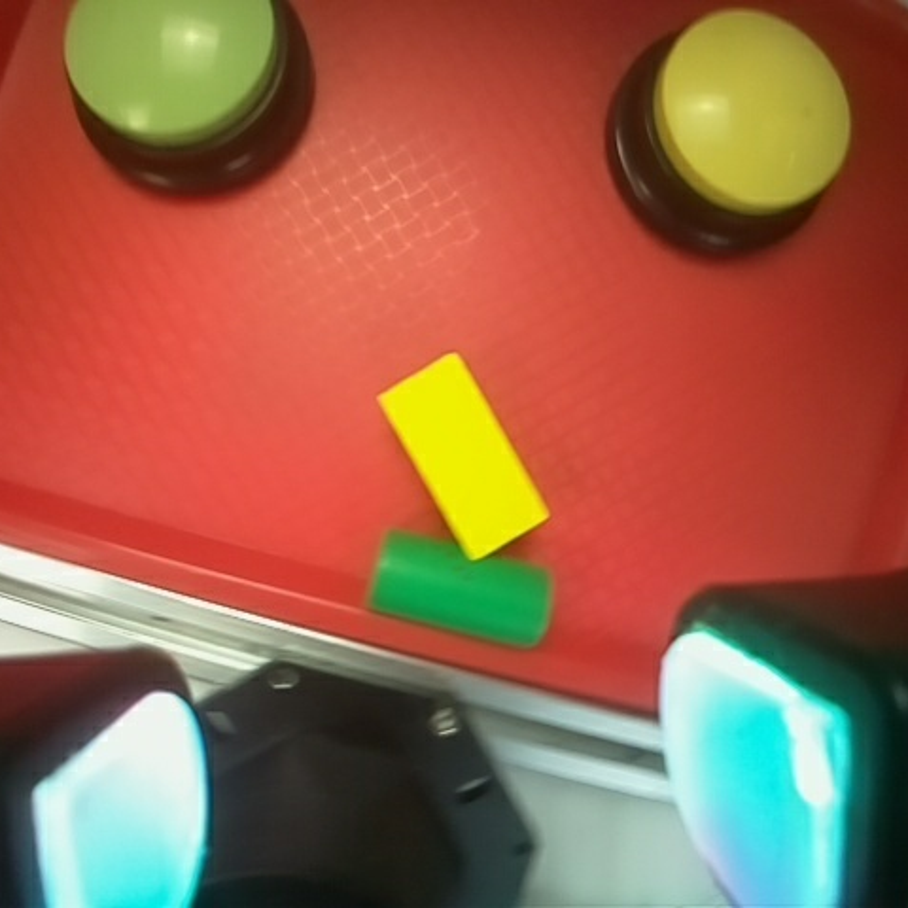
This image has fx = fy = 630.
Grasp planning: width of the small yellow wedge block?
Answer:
Somewhere near 31 millimeters.
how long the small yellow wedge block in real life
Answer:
Somewhere around 63 millimeters.
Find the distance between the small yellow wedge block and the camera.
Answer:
Its depth is about 206 millimeters.
